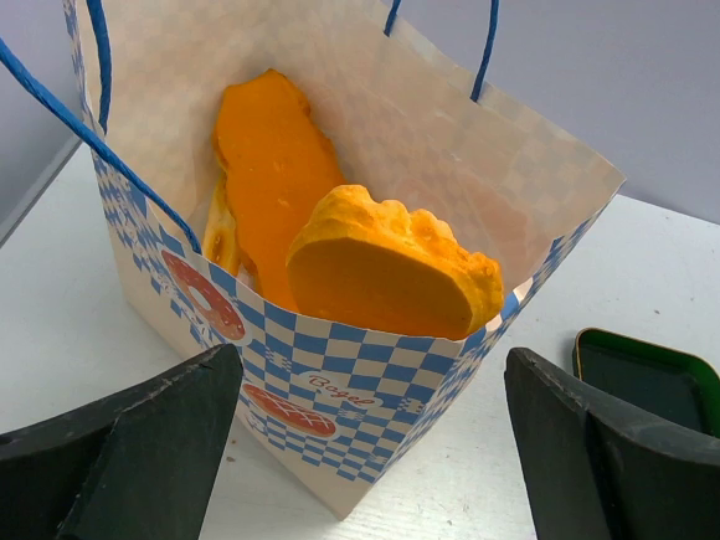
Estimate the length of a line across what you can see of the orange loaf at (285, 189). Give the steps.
Actual size ≈ 8.8 cm
Endpoints: (227, 204), (343, 176)
Size in pixels = √((343 − 227)² + (204 − 176)²) = 119 px
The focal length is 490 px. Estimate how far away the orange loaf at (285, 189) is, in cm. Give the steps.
Distance from the camera = focal length × actual size / size in pixels = 490 × 8.8 / 119 = 36.2 cm
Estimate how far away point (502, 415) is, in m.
0.472
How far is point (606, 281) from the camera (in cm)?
61.8
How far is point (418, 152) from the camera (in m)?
0.329
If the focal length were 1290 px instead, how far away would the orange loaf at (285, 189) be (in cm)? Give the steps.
Distance from the camera = focal length × actual size / size in pixels = 1290 × 8.8 / 119 = 95.4 cm
